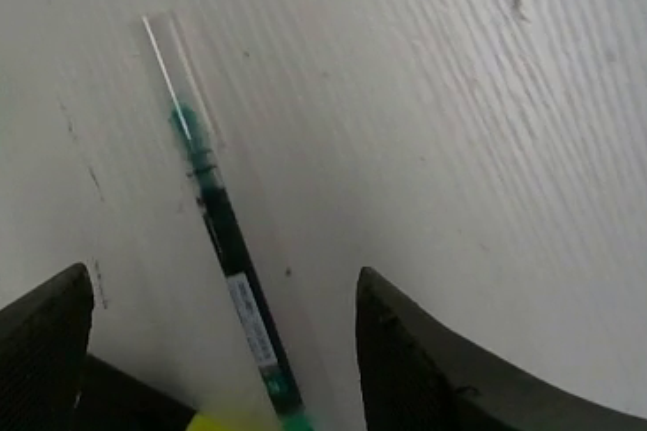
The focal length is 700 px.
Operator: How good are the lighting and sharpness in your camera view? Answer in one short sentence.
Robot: The view is dim and somewhat blurry.
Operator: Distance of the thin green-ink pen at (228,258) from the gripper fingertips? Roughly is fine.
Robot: The distance from the fingertips to the thin green-ink pen at (228,258) is 65 millimetres.
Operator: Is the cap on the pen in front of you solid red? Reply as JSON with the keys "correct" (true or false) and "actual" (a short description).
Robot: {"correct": false, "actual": "the cap is clear and see-through"}
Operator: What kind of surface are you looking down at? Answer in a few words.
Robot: A pale surface with dark marks
